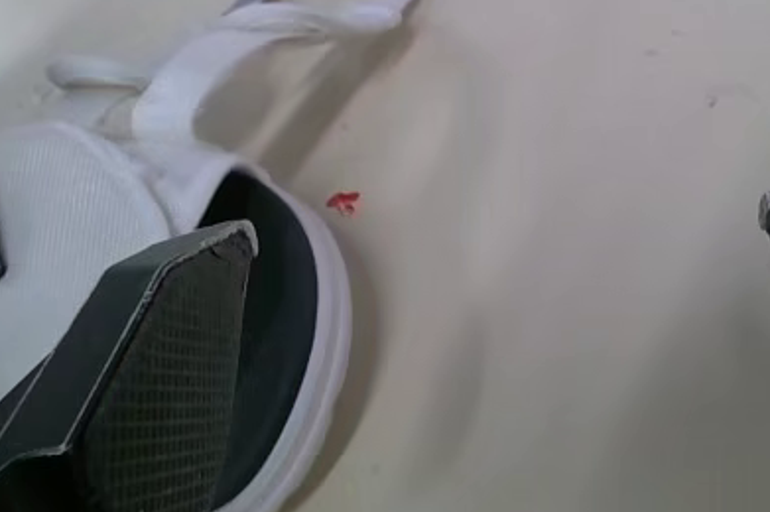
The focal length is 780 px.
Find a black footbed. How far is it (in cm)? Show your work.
Location: (282, 298)
Edges: (256, 181), (268, 456)
Apparent size = √((268 - 256)² + (456 - 181)²) = 275 px
True size ≈ 7.1 cm
Distance from the camera = focal length × true size / apparent size = 780 × 7.1 / 275 = 20.1 cm
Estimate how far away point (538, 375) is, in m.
0.18
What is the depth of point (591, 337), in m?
0.18
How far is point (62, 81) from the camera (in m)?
0.32
